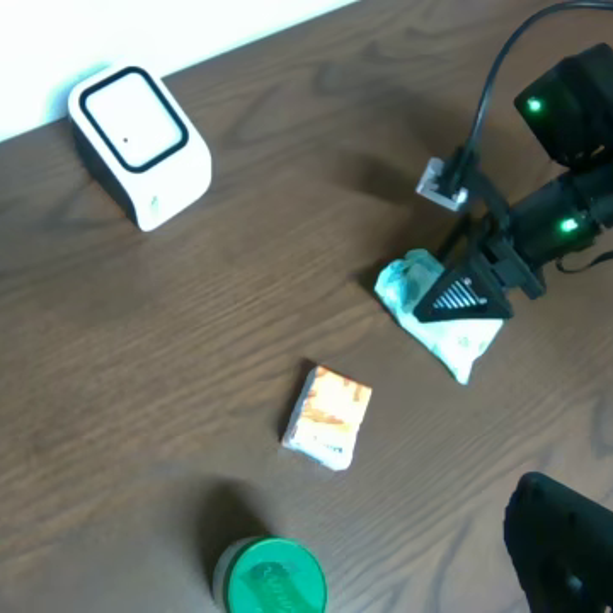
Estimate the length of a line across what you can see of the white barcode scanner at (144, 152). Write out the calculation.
True size: about 13.8 cm
Edges: (91, 77), (184, 208)
Size in the image = sqrt((184 - 91)^2 + (208 - 77)^2) = 161 px
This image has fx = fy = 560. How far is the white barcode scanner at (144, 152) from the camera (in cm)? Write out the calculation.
Distance from the camera = focal length * true size / size in the image = 560 * 13.8 / 161 = 48.0 cm
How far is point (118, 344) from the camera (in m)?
0.48
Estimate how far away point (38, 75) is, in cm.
50.0
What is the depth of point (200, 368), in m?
0.49
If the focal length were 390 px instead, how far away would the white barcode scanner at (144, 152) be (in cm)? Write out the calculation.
Distance from the camera = focal length * true size / size in the image = 390 * 13.8 / 161 = 33.4 cm
